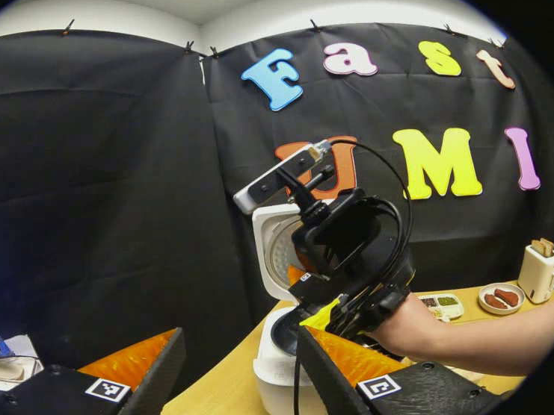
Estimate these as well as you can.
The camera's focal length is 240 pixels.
### Depth of the spot at pixel (243, 399) from the viewer, in millimetres? Leave out the unit.
303

### I wonder if the white rice cooker at (278, 384) is further away from the camera than the spot at pixel (288, 316). (Y/N)
N

### Depth of the spot at pixel (255, 337) from the viewer, in millimetres? Leave out the unit.
526

### Please compare the spot at pixel (170, 211) and the spot at pixel (223, 114) and say which is nearer to the camera.
spot at pixel (170, 211)

### Work out how far the spot at pixel (255, 337) is from the white rice cooker at (278, 384). [millimetres] Leave out the unit.
323

